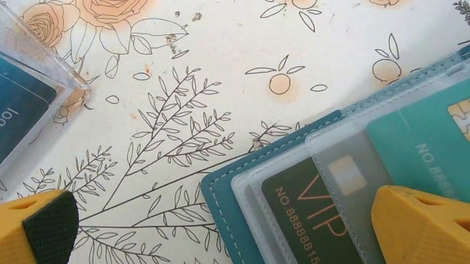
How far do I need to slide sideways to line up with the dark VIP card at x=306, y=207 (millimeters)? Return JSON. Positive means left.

{"left_mm": -27}

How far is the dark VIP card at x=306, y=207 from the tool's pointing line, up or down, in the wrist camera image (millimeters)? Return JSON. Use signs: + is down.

{"down_mm": 5}

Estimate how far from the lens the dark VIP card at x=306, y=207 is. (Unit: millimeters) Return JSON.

{"answer_mm": 99}

